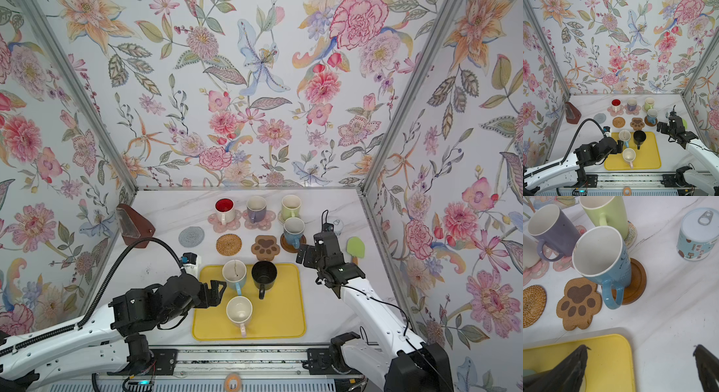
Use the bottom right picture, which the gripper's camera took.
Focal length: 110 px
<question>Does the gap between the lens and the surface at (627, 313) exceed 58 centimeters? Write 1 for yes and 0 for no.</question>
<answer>0</answer>
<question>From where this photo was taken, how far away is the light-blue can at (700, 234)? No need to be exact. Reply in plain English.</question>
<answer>Around 17 centimeters.</answer>
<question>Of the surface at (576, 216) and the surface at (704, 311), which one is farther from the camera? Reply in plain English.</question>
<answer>My answer is the surface at (576, 216).</answer>
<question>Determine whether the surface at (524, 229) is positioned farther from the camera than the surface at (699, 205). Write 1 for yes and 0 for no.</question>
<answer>1</answer>
